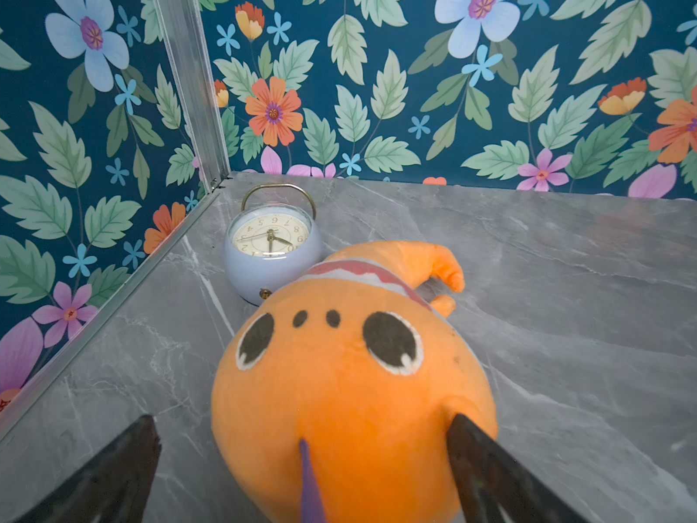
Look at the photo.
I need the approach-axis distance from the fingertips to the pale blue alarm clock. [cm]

15.5 centimeters.

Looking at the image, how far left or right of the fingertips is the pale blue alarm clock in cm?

Left: 2.9 centimeters.

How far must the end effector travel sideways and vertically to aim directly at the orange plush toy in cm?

Right: 1.4 centimeters, up: 1.2 centimeters.

